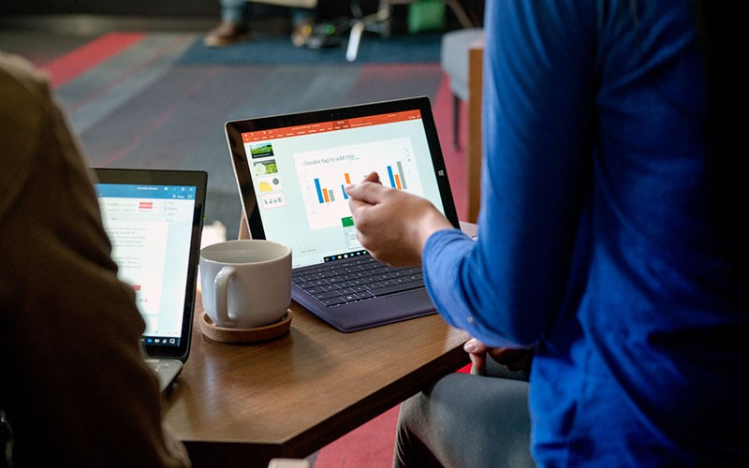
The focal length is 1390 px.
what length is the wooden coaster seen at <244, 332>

0.11 m.

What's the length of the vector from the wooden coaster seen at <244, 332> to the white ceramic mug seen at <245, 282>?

0.07 m.

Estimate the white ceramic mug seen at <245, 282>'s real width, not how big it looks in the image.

0.11 m.

